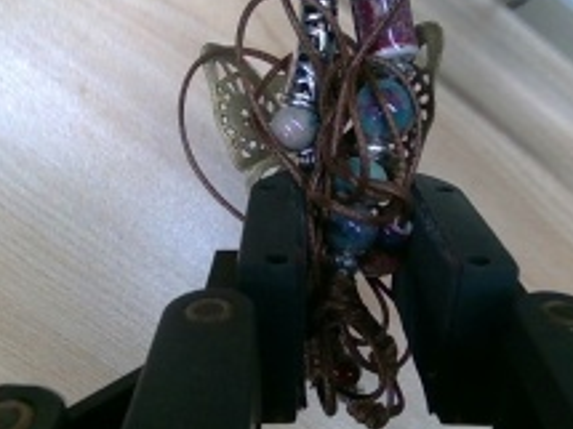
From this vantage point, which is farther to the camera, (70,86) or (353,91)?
(70,86)

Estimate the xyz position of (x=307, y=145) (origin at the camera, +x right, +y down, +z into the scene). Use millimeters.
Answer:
(4, -12, 98)

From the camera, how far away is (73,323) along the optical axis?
172 mm

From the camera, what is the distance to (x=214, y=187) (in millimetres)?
162

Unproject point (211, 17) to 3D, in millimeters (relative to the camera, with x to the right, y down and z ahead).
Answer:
(-20, -52, 153)

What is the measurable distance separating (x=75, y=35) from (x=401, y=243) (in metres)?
0.110

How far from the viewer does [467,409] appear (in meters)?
0.080

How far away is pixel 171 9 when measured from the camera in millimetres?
153

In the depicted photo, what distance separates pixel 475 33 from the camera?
0.150 metres

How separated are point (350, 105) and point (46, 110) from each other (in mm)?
102

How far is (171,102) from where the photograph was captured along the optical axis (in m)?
0.158

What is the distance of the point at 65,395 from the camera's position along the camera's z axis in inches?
6.94

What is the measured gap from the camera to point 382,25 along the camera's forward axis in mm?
94

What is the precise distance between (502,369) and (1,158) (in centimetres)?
14.4

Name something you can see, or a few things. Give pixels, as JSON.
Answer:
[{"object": "tangled beaded necklace", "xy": [339, 107]}]

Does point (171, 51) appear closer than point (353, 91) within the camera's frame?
No
